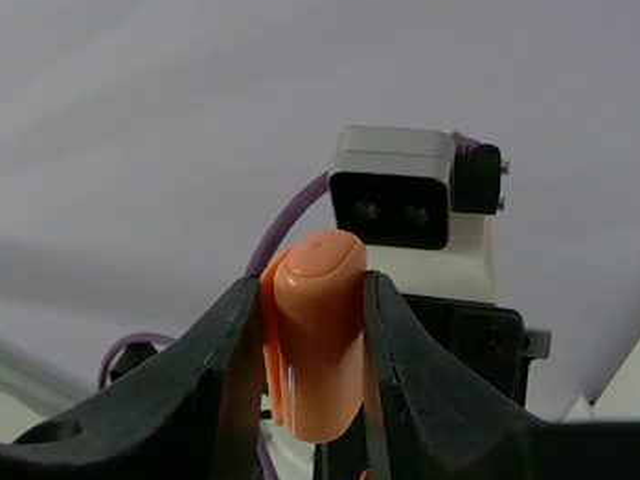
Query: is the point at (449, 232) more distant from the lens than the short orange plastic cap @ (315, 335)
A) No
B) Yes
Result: B) Yes
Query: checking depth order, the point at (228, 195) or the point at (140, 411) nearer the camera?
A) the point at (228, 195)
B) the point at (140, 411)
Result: B) the point at (140, 411)
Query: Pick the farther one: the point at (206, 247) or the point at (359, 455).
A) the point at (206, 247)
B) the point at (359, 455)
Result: A) the point at (206, 247)
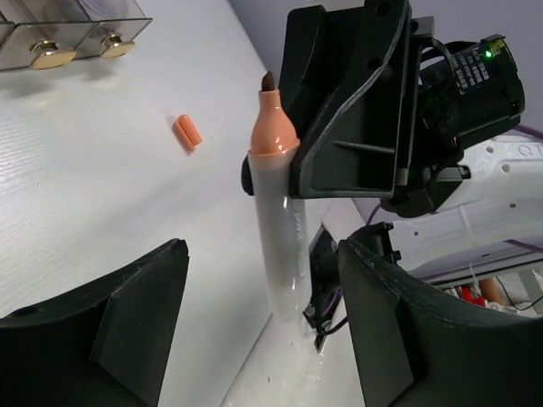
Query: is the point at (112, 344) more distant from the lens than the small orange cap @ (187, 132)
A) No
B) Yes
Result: A) No
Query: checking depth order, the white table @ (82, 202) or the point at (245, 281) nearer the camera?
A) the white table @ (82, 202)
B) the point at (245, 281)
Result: A) the white table @ (82, 202)
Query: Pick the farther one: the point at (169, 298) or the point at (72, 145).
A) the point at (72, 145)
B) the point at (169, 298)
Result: A) the point at (72, 145)
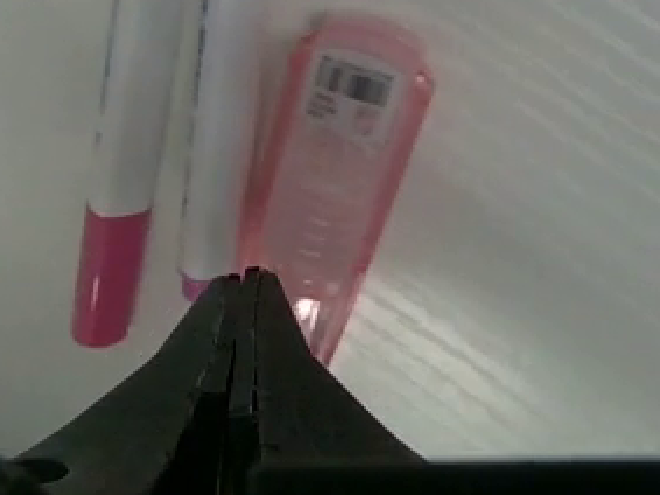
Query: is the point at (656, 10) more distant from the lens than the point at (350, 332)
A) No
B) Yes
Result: A) No
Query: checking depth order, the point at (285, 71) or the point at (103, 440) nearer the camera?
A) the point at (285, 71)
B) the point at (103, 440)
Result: B) the point at (103, 440)
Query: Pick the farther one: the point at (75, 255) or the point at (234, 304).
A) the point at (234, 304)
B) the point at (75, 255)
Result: B) the point at (75, 255)
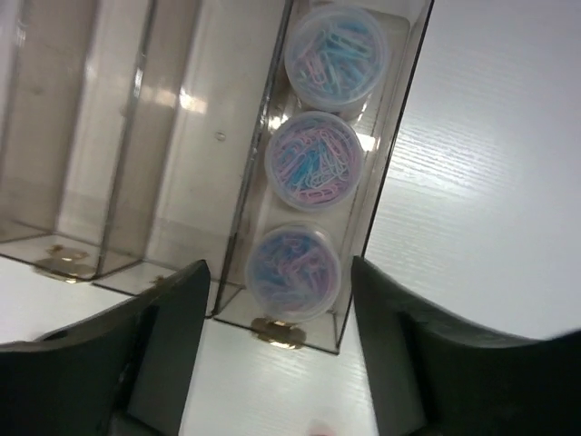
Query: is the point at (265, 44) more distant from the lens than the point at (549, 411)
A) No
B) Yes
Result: B) Yes
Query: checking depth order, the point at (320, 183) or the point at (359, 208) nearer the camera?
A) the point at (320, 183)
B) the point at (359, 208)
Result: A) the point at (320, 183)
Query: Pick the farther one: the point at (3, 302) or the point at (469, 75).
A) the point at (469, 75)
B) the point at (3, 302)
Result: B) the point at (3, 302)
